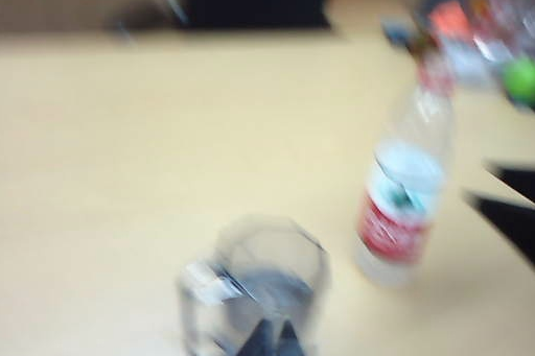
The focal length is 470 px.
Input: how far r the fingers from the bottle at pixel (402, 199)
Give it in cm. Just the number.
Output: 35.4
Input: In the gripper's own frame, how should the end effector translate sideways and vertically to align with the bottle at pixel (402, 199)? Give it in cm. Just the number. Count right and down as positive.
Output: 8.1, 17.5
